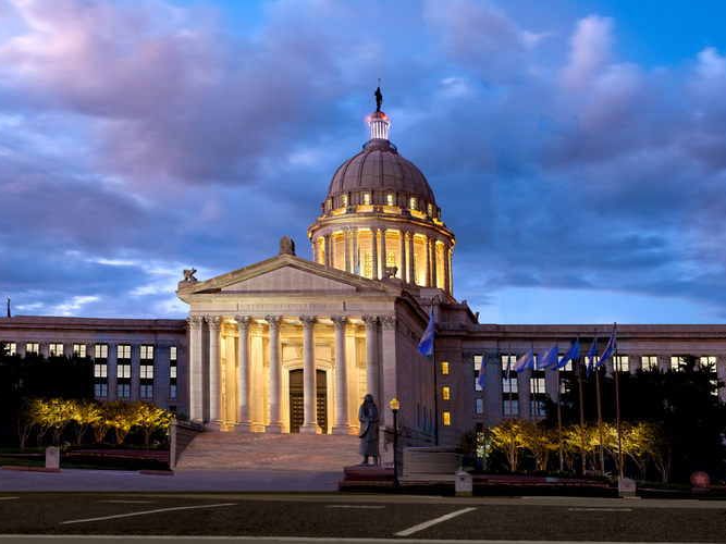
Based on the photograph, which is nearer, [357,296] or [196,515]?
[196,515]

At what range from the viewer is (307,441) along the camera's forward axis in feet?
231

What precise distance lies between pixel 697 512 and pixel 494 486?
18.0 metres

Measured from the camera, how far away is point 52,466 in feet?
161

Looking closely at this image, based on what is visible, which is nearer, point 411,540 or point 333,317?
point 411,540

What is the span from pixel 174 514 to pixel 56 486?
22.2 metres

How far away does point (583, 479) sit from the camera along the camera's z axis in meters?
51.6

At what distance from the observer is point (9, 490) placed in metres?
37.8

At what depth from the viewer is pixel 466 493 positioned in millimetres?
36395

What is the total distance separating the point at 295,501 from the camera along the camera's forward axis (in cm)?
2684

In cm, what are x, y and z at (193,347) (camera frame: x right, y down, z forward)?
(-1304, 582, 7653)

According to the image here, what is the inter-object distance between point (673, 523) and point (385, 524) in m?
5.35

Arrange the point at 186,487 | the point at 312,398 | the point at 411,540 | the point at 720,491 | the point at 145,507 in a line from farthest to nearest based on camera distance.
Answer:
1. the point at 312,398
2. the point at 720,491
3. the point at 186,487
4. the point at 145,507
5. the point at 411,540

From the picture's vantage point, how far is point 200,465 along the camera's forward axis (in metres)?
64.2

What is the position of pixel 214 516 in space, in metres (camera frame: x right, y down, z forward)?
(-2.75, 4.55, 18.52)

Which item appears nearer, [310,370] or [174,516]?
[174,516]

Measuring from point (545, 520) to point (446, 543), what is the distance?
516cm

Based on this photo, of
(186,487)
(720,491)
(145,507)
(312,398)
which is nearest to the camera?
(145,507)

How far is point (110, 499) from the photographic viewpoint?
84.7 ft

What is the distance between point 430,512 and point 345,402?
54899 millimetres

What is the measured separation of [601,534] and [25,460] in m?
49.2

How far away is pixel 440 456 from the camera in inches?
2537

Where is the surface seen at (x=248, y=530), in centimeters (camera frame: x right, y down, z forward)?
(-180, 407, 1565)
